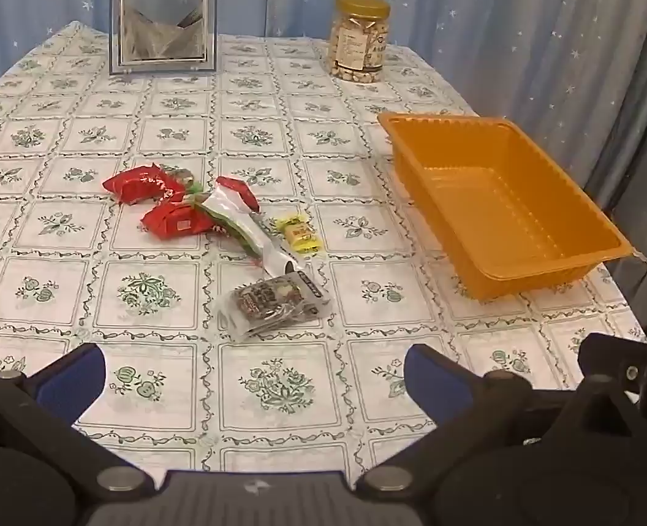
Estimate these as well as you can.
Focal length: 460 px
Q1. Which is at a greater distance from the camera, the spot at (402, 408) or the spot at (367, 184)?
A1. the spot at (367, 184)

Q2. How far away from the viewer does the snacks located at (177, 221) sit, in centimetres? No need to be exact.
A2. 41 centimetres

